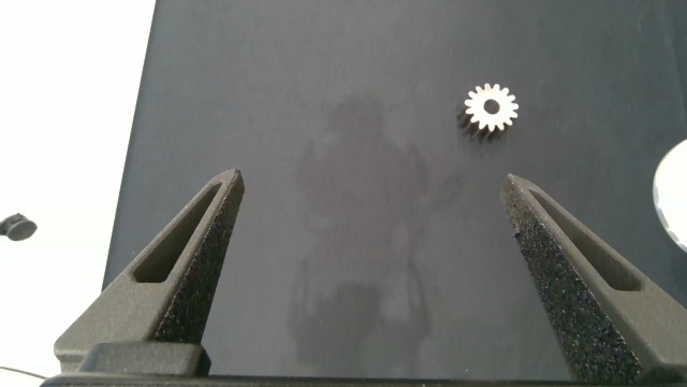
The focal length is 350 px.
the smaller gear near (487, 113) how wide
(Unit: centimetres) The estimated width of the smaller gear near (487, 113) is 4.6 centimetres.
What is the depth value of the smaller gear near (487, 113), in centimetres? The smaller gear near (487, 113) has a depth from the camera of 33.2 centimetres.
